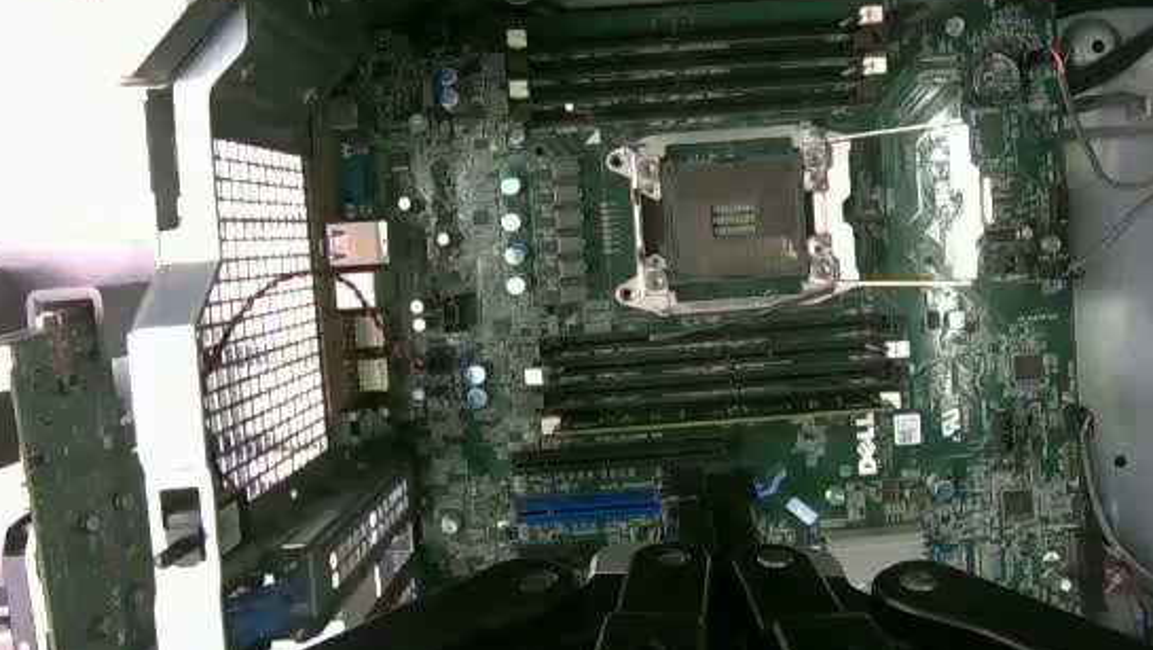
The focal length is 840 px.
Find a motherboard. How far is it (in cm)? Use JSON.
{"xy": [665, 248], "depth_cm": 34.9}
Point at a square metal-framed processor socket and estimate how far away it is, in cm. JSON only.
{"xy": [739, 219], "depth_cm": 34.9}
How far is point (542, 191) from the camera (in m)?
0.35
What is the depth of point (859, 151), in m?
0.35
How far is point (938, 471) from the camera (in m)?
0.35
